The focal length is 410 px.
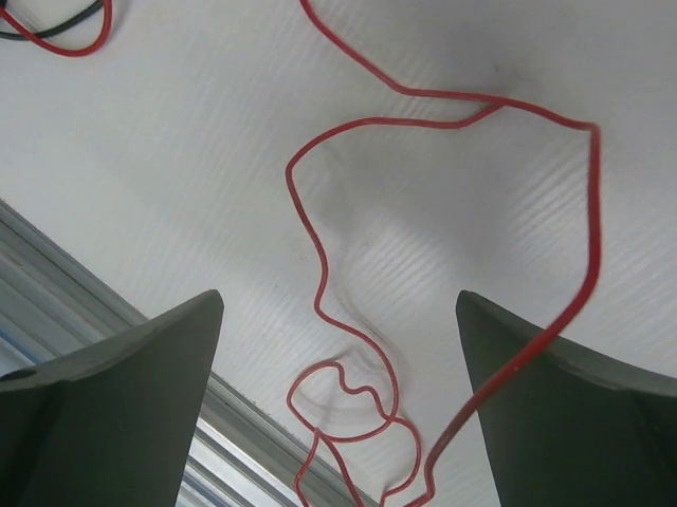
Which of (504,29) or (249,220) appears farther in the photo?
(249,220)

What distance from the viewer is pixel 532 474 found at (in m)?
0.092

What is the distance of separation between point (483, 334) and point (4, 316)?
0.325 metres

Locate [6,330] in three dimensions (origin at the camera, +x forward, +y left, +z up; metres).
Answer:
(0.292, 0.238, -0.051)

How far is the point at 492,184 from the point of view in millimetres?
175

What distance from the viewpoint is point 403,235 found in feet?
0.634

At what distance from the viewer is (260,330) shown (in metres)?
0.235

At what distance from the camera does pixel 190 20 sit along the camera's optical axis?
0.181m

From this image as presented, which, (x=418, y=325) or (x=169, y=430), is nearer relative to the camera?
(x=169, y=430)

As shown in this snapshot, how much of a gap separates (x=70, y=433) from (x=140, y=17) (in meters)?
0.188

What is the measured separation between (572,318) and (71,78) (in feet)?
0.881

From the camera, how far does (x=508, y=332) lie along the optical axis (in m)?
0.105

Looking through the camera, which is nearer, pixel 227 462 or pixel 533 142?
pixel 533 142

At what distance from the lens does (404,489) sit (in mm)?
254

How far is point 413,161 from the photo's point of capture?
18.0cm

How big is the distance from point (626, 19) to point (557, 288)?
0.106m

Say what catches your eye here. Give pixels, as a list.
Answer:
- red cable (324, 266)

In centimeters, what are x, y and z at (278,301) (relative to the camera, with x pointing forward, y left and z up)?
(22.5, 3.3, -2.3)
